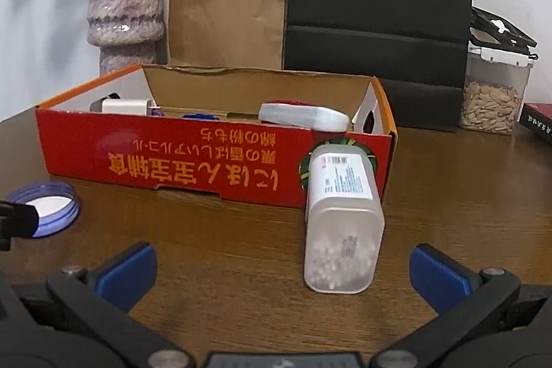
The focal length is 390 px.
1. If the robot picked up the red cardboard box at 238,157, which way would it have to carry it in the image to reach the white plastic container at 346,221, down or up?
down
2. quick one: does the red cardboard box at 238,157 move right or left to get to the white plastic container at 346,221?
right
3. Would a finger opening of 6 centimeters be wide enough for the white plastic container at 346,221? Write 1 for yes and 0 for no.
1
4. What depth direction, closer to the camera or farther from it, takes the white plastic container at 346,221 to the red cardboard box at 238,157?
farther
